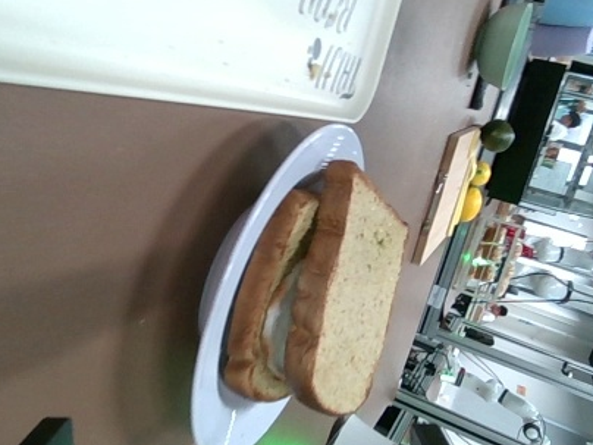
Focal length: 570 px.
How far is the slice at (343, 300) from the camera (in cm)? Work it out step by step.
Real span ≈ 14.2 cm
Edges: (319, 410), (370, 180)
Apparent span = √((370 − 319)² + (410 − 180)²) = 236 px
Distance from the camera = focal length × real span / apparent span = 570 × 14.2 / 236 = 34.3 cm
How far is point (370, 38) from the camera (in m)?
0.430
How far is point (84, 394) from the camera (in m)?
0.249
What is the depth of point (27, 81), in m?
0.168
